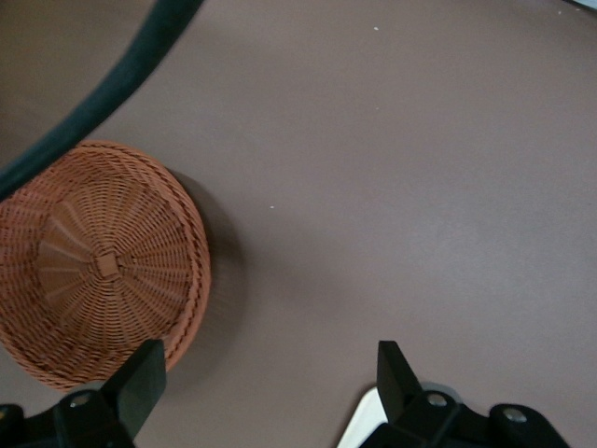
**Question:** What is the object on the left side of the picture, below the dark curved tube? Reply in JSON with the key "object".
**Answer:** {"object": "round wicker basket"}

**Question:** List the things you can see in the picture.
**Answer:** Wicker basket, dark green tube, black gripper parts, white object, plain surface

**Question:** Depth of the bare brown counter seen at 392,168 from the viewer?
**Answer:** Somewhere near 408 millimetres.

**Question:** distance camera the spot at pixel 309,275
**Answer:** 423 millimetres or so.

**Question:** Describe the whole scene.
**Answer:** An empty round woven basket sits on a plain grey-brown surface at the left. A dark green tube curves across the upper left corner, and black gripper parts reach in from the bottom edge. Part of a white object shows beside the gripper, and most of the surface is bare.

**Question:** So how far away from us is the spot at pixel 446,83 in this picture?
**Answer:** The depth is 399 millimetres.

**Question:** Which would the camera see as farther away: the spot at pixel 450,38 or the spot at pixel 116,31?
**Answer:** Probably the spot at pixel 116,31.

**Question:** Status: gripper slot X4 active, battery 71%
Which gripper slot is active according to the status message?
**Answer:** Slot X4

